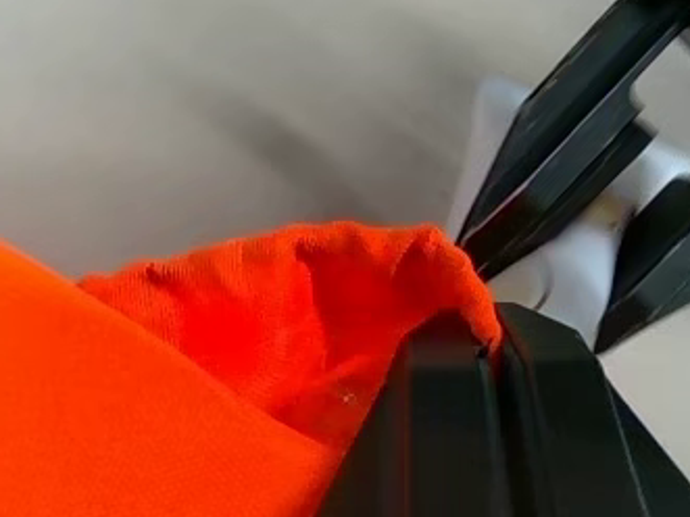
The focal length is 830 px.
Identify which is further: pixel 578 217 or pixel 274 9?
pixel 274 9

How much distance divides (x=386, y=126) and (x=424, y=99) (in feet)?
0.057

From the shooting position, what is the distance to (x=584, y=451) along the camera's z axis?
6.4 cm

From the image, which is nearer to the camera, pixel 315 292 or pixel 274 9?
pixel 315 292

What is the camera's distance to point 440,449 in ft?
0.214

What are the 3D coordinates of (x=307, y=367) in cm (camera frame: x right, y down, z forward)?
(-0.5, 1.5, 11.1)

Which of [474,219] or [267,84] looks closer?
[474,219]

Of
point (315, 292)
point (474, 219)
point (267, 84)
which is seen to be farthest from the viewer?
point (267, 84)

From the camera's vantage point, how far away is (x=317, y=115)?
0.716ft

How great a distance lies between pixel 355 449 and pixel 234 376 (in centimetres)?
4.2

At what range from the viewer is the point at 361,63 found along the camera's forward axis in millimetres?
233

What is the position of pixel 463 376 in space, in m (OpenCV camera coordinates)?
(0.011, 0.011, 0.074)

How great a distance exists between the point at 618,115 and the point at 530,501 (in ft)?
0.334

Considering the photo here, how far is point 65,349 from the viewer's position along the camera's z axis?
0.100m

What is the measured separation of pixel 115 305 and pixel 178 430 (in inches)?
0.93

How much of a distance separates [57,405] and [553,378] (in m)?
0.056

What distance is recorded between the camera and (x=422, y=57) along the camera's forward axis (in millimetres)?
241

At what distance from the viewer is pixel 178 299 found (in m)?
0.110

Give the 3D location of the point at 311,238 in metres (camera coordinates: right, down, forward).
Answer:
(-0.004, -0.003, 0.108)

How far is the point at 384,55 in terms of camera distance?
0.237 m

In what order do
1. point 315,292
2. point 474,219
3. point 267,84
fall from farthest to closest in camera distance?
1. point 267,84
2. point 474,219
3. point 315,292

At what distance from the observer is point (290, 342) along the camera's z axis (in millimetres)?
110

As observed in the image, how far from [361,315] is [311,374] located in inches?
0.43
